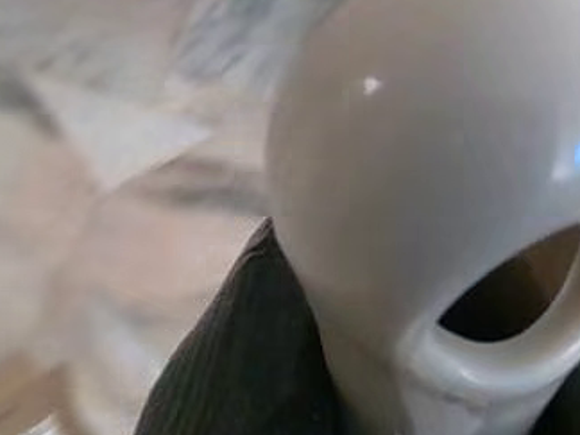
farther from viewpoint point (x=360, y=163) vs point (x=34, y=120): point (x=34, y=120)
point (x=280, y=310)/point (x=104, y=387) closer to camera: point (x=280, y=310)
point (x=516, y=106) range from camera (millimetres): 53
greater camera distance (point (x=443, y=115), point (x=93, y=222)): point (x=93, y=222)
